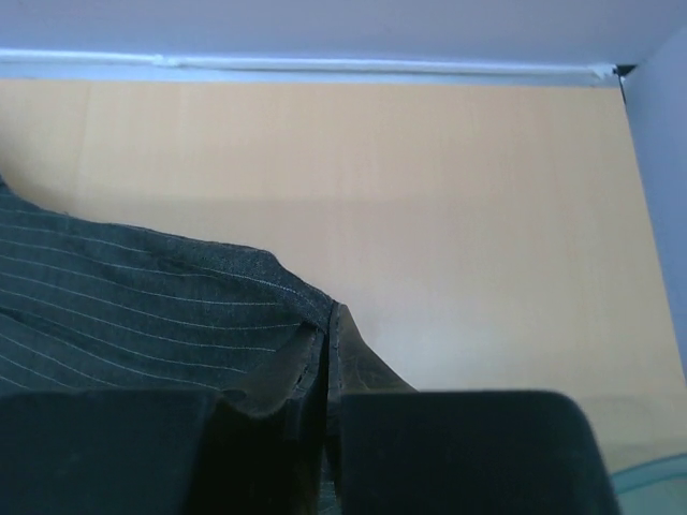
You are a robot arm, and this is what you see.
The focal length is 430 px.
Prompt: In this picture, how far from the camera is the spot at 60,39? Use a full sentence.
Response: The spot at 60,39 has a depth from the camera of 0.442 meters.

Prompt: Let me know the depth of the spot at 601,30. Use a full sentence.
Response: Measured from the camera, the spot at 601,30 is 0.446 meters away.

Prompt: What's the distance from my viewpoint to the spot at 605,234? Use a full sentence.
Response: The camera is separated from the spot at 605,234 by 0.443 meters.

Prompt: Report the depth value at the spot at 454,137. Use a full sentence.
Response: The spot at 454,137 has a depth from the camera of 0.463 meters.

Prompt: What is the Euclidean distance between the spot at 454,137 and the spot at 192,194? Use a full sentence.
Response: The distance of the spot at 454,137 from the spot at 192,194 is about 0.284 meters.

Prompt: In this picture, how far from the camera is the spot at 192,194? Use a full sentence.
Response: The spot at 192,194 sits 0.429 meters from the camera.

